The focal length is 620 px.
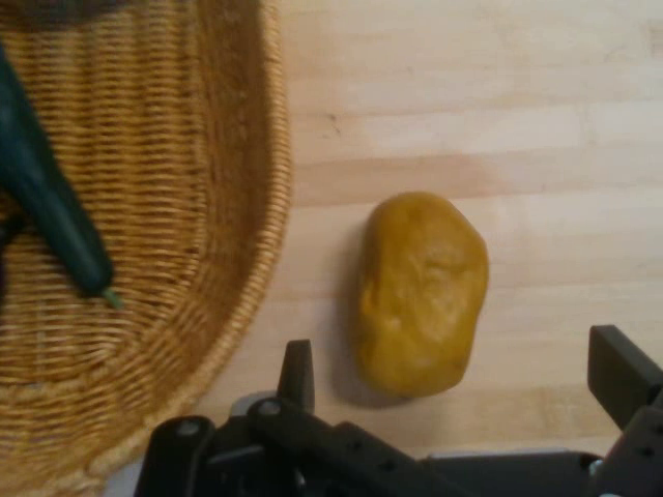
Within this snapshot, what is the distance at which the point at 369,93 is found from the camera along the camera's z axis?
334 mm

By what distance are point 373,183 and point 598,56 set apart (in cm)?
14.2

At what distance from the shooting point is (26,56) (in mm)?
330

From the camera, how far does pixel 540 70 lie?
338 mm

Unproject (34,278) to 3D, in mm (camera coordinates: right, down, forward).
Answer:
(-143, 15, 305)

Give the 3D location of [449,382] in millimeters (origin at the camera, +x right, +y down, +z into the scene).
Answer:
(50, 57, 267)

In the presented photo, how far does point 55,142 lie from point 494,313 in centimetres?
23.6

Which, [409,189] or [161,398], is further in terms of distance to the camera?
[409,189]

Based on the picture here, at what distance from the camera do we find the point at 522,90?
0.34 meters

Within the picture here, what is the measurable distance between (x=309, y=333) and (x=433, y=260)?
3.04 inches

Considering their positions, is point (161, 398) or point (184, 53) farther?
point (184, 53)

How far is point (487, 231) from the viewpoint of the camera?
31.9cm

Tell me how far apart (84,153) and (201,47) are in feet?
0.27

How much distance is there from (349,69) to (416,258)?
126mm

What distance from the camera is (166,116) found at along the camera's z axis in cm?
32.4

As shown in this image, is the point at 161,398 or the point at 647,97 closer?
the point at 161,398

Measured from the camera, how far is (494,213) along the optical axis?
32.1 centimetres

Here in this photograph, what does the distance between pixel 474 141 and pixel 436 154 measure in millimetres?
22

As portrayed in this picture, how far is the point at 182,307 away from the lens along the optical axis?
0.30 meters

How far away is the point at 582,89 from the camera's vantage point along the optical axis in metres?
0.34

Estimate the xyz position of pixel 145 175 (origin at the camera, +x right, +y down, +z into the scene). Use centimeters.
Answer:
(-9.4, -3.7, 31.8)
